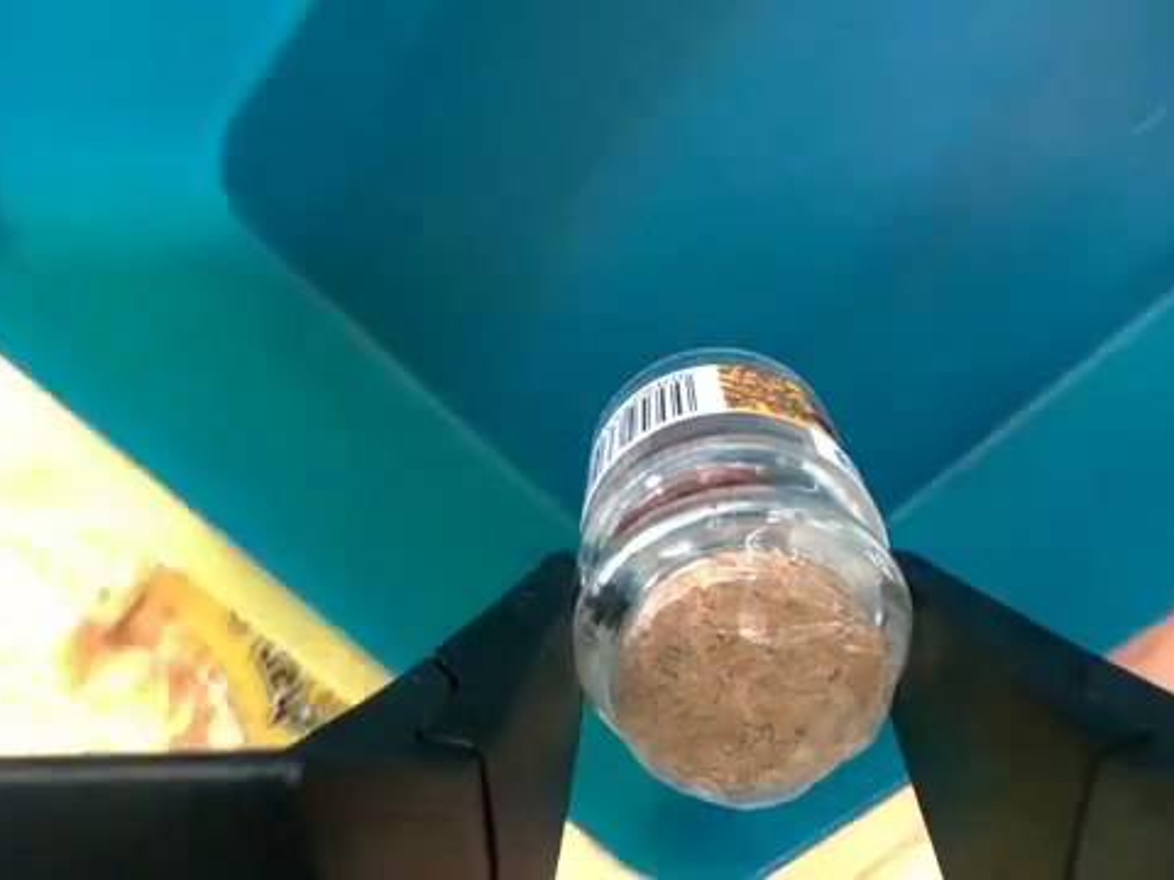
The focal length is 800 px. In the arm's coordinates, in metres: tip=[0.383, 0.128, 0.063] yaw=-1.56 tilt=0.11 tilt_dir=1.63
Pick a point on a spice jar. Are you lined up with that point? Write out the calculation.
Spice jar: at (742, 602)
Going straight down, the gripper lands at: (738, 586)
Gap right in the picture ≈ 0.000 m
Gap up in the picture ≈ 0.013 m (measured parallel to the ground, though from here the point appears below the landing spot)
Picture right, in the arm's axes = (cos(yaw), sin(yaw)) = (cos(-1.56), sin(-1.56)) = (0.011, -1.000)
Picture up, in the arm's axes = (-sin(yaw), cos(yaw)) = (1.000, 0.011)
Move = gap right × picture right + gap up × picture up = 0.000 × (0.011, -1.000) + 0.013 × (1.000, 0.011) = (0.013, 0.000) m
New position = tip + move = (0.383, 0.128) + (0.013, 0.000) = (0.396, 0.128) m
Length of the move = √(0.013² + 0.000²) = 0.013 m
Lined up (within 0.02 m)? 0.013 < 0.02, so yes
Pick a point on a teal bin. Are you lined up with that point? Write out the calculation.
Teal bin: at (328, 228)
Going straight down, the gripper lands at: (738, 586)
Gap right in the picture ≈ -0.095 m
Gap up in the picture ≈ 0.041 m
Picture right, in the arm's axes = (cos(yaw), sin(yaw)) = (cos(-1.56), sin(-1.56)) = (0.011, -1.000)
Picture up, in the arm's axes = (-sin(yaw), cos(yaw)) = (1.000, 0.011)
Move = gap right × picture right + gap up × picture up = -0.095 × (0.011, -1.000) + 0.041 × (1.000, 0.011) = (0.040, 0.095) m
New position = tip + move = (0.383, 0.128) + (0.040, 0.095) = (0.423, 0.223) m
Length of the move = √(0.040² + 0.095²) = 0.103 m
Lined up (within 0.02 m)? 0.103 ≥ 0.02, so no
